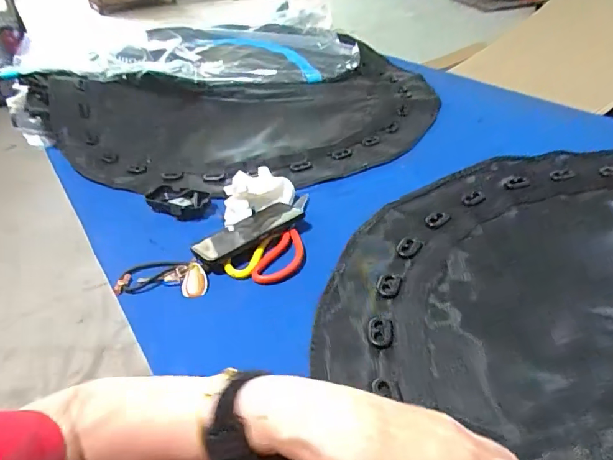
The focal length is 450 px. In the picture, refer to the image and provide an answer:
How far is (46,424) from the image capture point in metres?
0.314

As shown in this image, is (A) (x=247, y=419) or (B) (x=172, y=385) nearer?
(A) (x=247, y=419)

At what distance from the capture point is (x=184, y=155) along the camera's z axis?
875 mm

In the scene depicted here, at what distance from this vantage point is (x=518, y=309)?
50.4 centimetres

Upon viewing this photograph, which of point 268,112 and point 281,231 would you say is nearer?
point 281,231

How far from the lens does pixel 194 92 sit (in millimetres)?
1112

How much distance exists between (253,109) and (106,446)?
3.085 feet

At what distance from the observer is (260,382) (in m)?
0.284

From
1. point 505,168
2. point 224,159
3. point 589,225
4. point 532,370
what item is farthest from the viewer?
point 224,159

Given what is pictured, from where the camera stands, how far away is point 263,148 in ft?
2.969

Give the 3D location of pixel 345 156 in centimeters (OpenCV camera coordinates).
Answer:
(7.7, -14.3, 86.8)

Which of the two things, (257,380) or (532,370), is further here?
(532,370)

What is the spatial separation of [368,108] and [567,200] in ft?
1.624

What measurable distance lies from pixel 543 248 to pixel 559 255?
0.022 metres

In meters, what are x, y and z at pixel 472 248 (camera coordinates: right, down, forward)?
(0.227, 0.026, 0.612)

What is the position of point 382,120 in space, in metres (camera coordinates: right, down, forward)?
(0.167, -0.240, 0.983)

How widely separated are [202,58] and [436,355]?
1086 millimetres

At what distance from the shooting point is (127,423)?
321mm

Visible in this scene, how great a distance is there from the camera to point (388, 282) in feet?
1.856

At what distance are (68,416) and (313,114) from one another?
869 mm

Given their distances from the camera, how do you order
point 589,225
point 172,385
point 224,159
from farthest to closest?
point 224,159 → point 589,225 → point 172,385

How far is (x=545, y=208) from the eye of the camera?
26.92 inches

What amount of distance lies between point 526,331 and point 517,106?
29.99 inches
